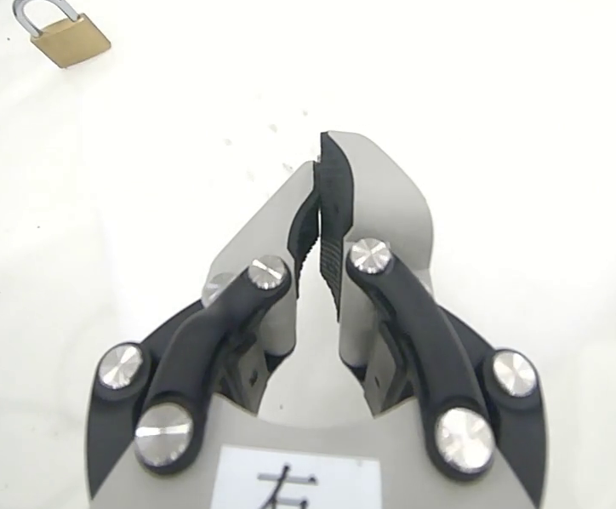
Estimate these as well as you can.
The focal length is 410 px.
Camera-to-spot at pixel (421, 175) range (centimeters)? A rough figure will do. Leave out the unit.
20
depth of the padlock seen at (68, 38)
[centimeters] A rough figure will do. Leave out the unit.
27
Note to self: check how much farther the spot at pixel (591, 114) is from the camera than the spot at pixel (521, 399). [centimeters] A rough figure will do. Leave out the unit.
12
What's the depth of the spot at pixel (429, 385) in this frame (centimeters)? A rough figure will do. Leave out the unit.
7
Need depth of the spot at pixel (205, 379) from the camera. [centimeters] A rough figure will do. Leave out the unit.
7
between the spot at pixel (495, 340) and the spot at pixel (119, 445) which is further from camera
spot at pixel (495, 340)
